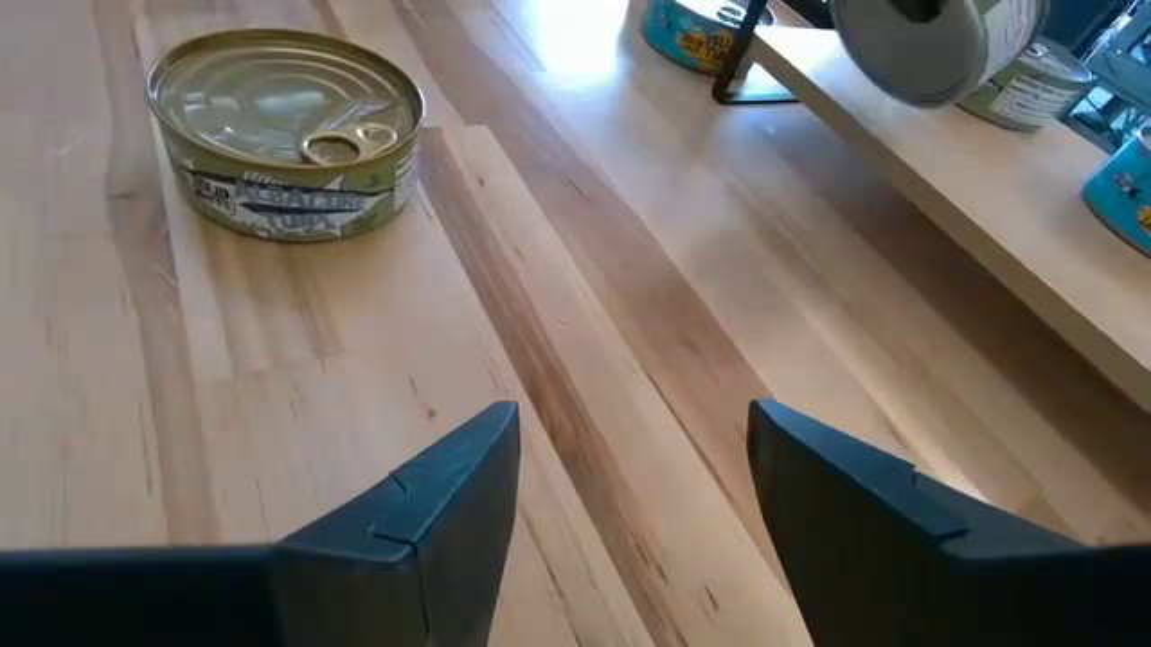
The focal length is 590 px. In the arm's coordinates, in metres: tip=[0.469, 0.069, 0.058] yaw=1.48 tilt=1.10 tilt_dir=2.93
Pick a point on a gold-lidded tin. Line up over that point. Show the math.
Gold-lidded tin: at (288, 124)
Going straight down, the gripper lands at: (567, 551)
Gap right in the picture ≈ -0.106 m
Gap up in the picture ≈ 0.121 m
Picture right, in the arm's axes = (cos(yaw), sin(yaw)) = (cos(1.48), sin(1.48)) = (0.091, 0.996)
Picture up, in the arm's axes = (-sin(yaw), cos(yaw)) = (-0.996, 0.091)
Move = gap right × picture right + gap up × picture up = -0.106 × (0.091, 0.996) + 0.121 × (-0.996, 0.091) = (-0.130, -0.095) m
Target = tip + move = (0.469, 0.069) + (-0.130, -0.095) = (0.339, -0.026) m
Distance to move = √((-0.130)² + (-0.095)²) = 0.161 m
Lined up already (within 0.02 m)? 0.161 ≥ 0.02, so no
